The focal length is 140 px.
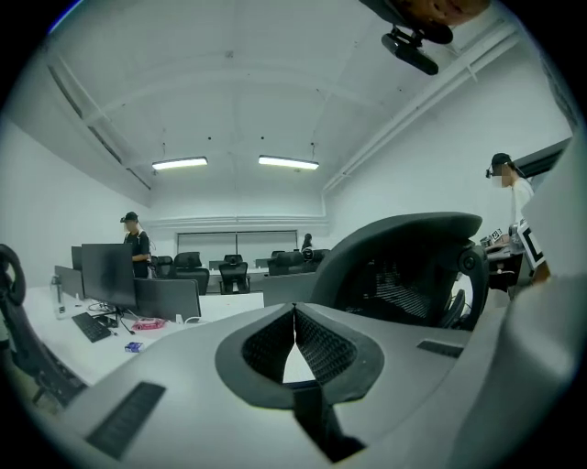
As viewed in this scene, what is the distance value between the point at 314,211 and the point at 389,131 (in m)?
2.657

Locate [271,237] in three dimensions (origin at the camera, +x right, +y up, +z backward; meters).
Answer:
(-0.626, -0.056, -3.966)

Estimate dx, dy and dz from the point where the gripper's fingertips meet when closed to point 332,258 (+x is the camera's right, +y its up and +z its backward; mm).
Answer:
(30, 31, -23)

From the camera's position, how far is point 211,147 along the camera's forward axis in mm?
2458

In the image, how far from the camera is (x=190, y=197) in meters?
3.103

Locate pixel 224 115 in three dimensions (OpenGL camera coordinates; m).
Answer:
(-1.206, 2.095, -1.814)

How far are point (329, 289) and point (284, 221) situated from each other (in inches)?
139.70

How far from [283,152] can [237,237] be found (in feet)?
8.346

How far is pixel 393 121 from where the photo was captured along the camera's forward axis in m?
1.489

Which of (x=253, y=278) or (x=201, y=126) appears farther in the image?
(x=253, y=278)

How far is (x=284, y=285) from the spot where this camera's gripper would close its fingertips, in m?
0.692

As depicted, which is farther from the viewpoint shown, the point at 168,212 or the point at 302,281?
the point at 168,212

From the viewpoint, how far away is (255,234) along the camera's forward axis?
3.861 m

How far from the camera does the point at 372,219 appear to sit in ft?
8.353

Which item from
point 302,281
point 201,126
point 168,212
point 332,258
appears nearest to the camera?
point 332,258

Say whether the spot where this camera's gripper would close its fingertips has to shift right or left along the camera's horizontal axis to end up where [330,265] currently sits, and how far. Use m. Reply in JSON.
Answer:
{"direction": "right", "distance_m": 0.028}

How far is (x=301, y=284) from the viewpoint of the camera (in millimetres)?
787

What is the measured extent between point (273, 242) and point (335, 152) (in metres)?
2.897

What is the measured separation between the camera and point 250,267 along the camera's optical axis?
3745 millimetres

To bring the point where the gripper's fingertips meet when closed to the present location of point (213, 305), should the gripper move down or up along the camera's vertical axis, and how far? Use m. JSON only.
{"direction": "down", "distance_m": 0.472}

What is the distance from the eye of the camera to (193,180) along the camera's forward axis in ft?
10.246

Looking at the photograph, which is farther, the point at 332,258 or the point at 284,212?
the point at 284,212

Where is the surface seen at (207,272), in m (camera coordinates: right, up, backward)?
(-0.891, -0.383, -1.282)

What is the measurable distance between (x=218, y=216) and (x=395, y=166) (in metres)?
3.915

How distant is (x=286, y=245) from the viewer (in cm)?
406.7

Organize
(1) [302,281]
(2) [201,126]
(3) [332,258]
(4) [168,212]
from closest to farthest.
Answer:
(3) [332,258] → (1) [302,281] → (2) [201,126] → (4) [168,212]

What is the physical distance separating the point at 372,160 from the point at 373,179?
403mm
